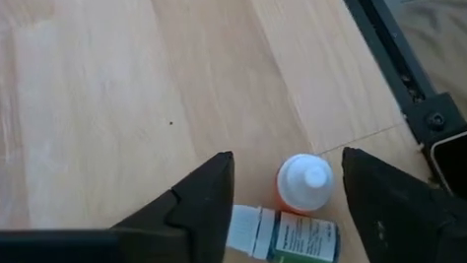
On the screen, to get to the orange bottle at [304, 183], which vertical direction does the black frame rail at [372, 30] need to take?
down
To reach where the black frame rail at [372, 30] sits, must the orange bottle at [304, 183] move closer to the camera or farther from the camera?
farther
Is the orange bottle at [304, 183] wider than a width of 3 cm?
no
